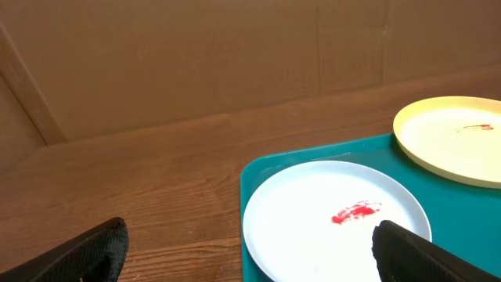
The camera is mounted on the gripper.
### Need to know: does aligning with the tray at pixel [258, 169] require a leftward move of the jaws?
Nope.

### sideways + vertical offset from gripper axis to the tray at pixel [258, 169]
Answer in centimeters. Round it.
right: 1; down: 13

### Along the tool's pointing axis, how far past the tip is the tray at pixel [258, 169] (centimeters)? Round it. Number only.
26

